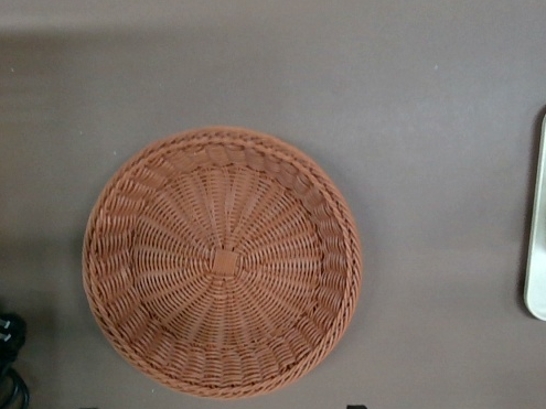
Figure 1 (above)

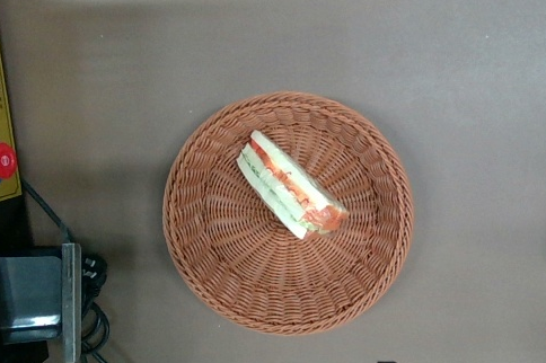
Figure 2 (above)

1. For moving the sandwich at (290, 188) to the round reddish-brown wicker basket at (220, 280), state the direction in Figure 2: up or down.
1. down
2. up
1
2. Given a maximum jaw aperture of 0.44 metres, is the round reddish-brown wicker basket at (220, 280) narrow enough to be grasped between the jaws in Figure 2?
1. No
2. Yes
2
